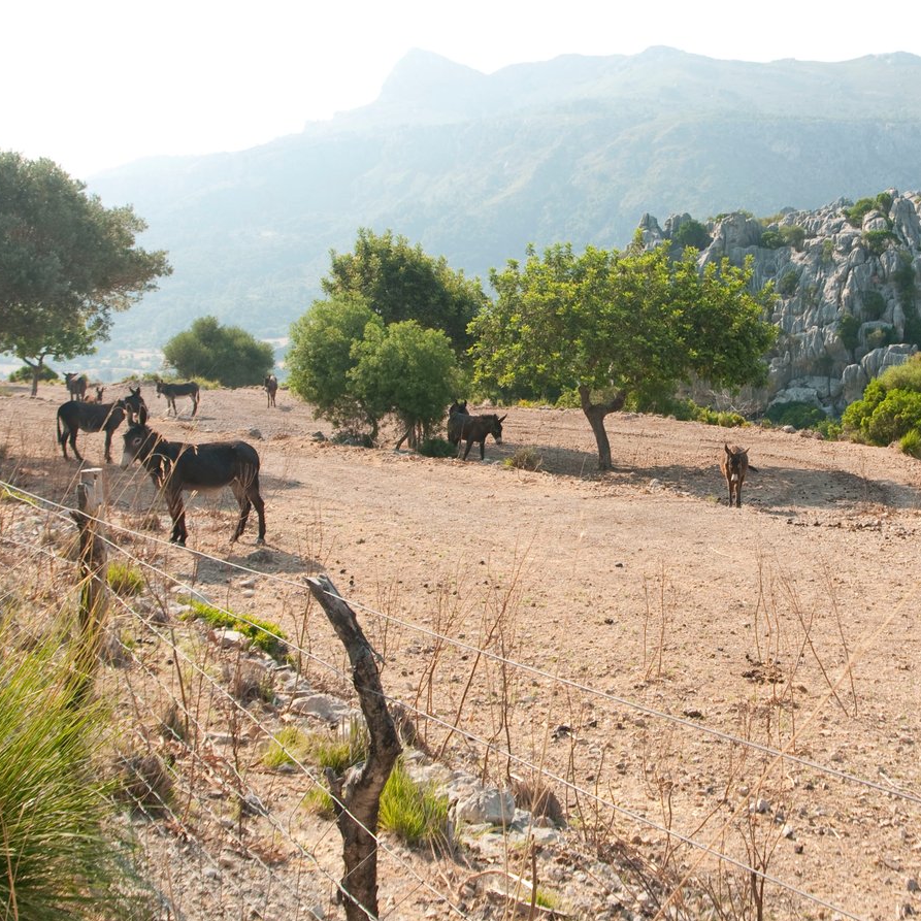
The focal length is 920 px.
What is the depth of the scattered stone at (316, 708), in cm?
607.8
